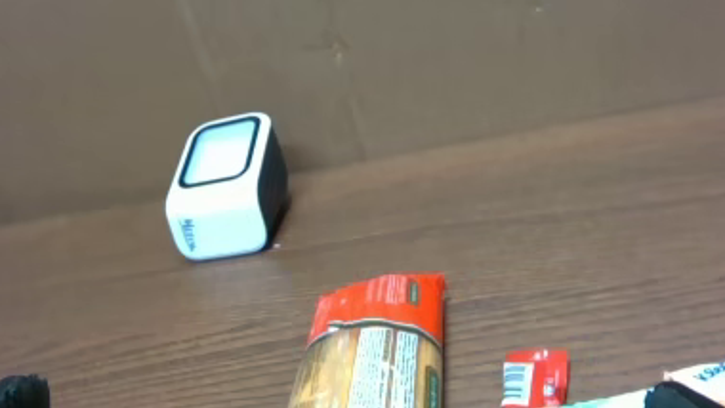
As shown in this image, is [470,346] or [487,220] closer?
[470,346]

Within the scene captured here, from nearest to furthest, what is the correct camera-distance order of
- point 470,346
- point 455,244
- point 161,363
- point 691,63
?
point 470,346 < point 161,363 < point 455,244 < point 691,63

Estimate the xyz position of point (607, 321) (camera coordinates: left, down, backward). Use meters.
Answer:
(-0.138, 0.066, -0.353)

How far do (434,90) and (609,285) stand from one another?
0.937ft

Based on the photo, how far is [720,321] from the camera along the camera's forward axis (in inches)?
13.04

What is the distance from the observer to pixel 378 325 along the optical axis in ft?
1.137

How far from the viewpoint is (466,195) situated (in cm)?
52.6

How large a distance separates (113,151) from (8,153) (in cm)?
15.1

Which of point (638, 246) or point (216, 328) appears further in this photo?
point (216, 328)

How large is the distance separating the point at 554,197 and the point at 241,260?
0.864 feet

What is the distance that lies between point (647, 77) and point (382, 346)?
383 mm

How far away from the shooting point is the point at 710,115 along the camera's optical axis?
1.732 ft

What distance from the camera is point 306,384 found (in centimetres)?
33.2

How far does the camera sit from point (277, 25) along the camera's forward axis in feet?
1.975

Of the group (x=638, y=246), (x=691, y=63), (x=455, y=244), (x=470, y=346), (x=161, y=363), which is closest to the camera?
(x=470, y=346)

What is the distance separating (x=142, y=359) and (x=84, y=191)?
1.265ft

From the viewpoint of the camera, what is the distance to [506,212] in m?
0.485

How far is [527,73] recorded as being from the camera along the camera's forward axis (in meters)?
0.576

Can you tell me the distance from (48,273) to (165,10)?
11.50 inches

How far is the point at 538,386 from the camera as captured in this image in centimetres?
31.7

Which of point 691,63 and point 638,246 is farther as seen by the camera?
point 691,63

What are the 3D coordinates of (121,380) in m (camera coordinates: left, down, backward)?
(0.169, 0.123, -0.430)

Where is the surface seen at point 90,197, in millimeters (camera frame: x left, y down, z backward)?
(338, -8, -760)
